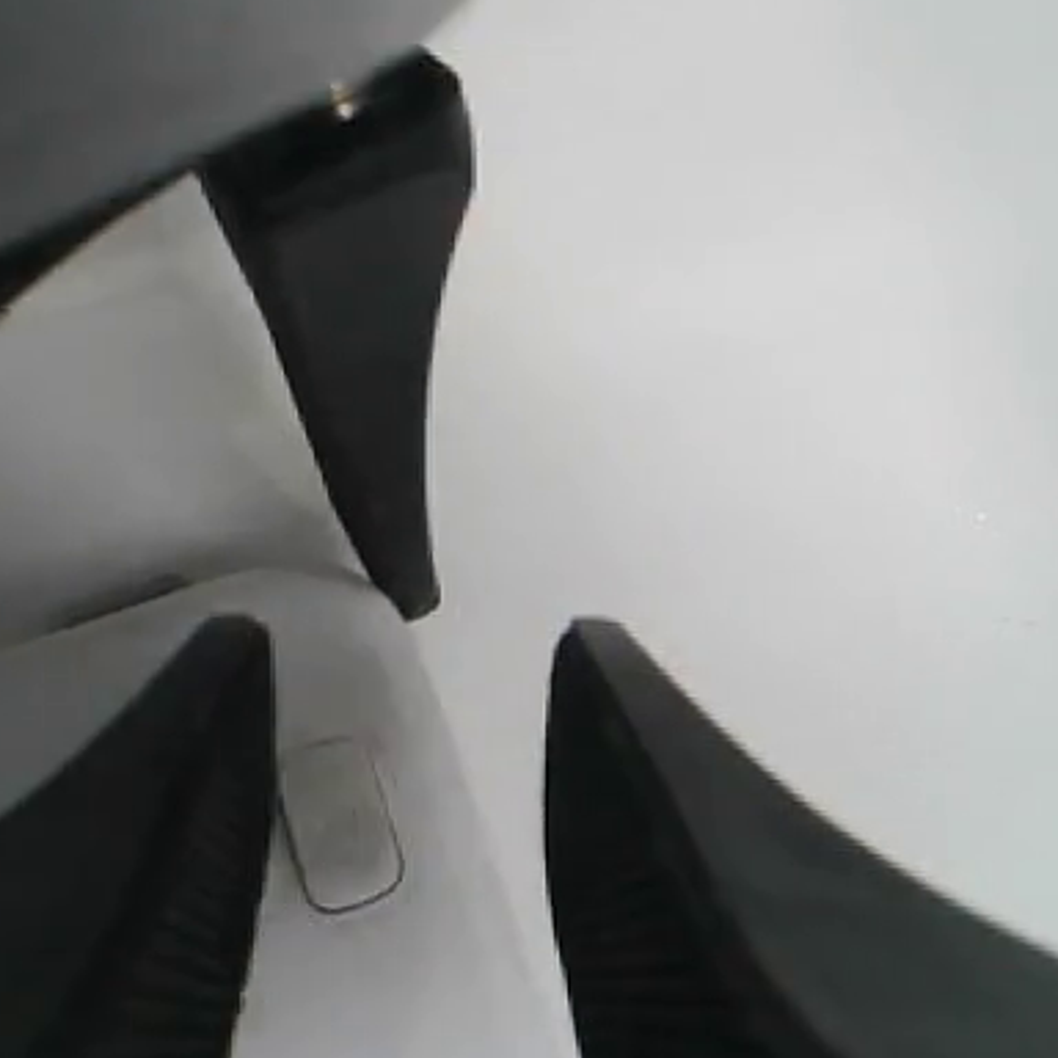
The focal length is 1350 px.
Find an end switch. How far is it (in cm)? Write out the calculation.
Location: (343, 822)
Endpoints: (313, 744), (361, 905)
Apparent span = √((361 - 313)² + (905 - 744)²) = 168 px
True span ≈ 1.8 cm
Distance = focal length × true span / apparent span = 1350 × 1.8 / 168 = 14.5 cm
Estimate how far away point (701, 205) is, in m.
0.216
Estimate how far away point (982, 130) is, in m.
0.222
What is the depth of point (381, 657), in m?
0.165
